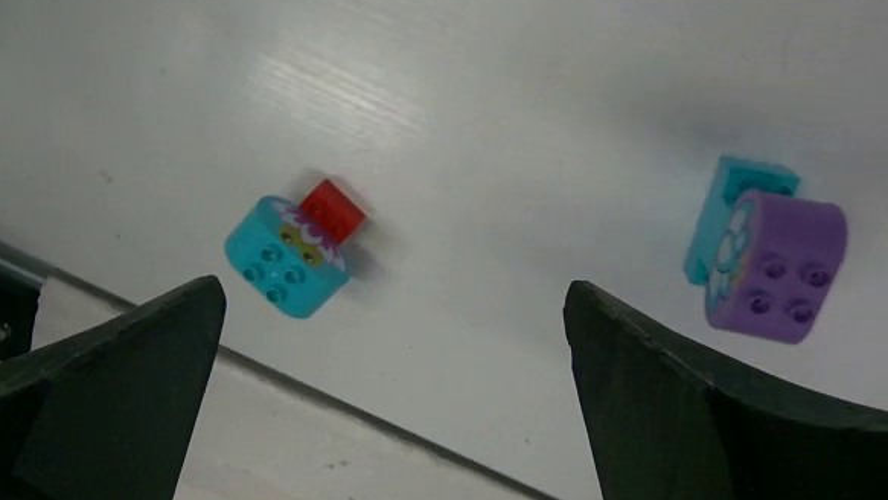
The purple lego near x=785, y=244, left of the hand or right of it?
right
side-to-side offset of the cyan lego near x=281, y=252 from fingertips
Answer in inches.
left 2.4 in
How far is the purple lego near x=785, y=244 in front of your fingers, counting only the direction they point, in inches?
2.3 in
